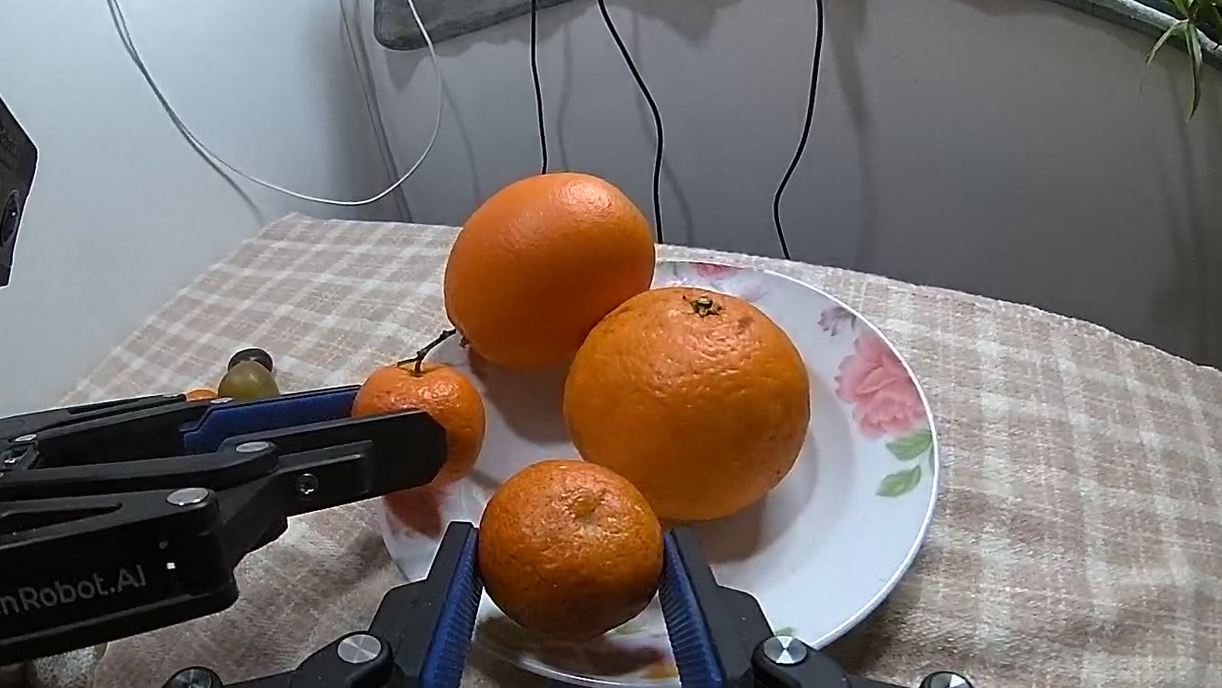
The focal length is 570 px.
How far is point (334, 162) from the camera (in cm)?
53.5
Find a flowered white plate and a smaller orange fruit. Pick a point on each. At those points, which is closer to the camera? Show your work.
Flowered white plate: pixel (830, 541), depth: about 14.4 cm
Smaller orange fruit: pixel (568, 537), depth: about 10.5 cm
Depths: 10.5 < 14.4
Closer to the camera: smaller orange fruit
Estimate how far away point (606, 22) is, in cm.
39.3
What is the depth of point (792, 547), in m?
0.151
